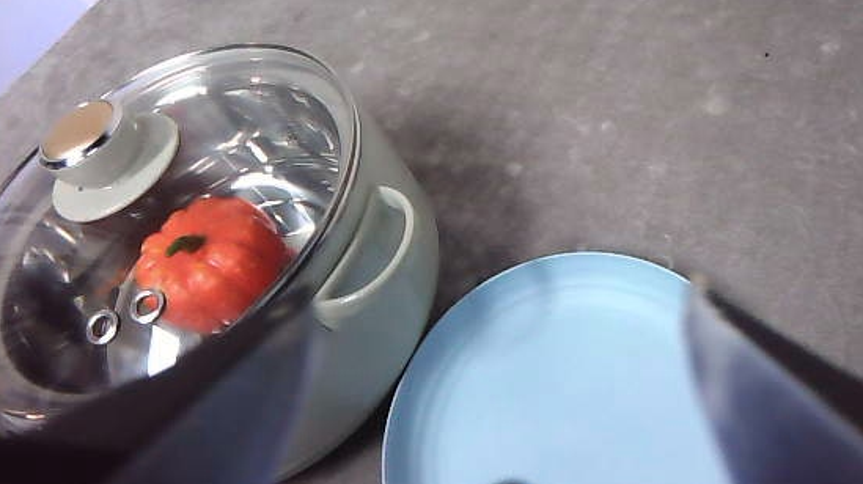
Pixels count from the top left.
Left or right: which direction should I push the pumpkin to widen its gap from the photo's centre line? left
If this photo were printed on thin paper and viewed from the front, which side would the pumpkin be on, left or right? left
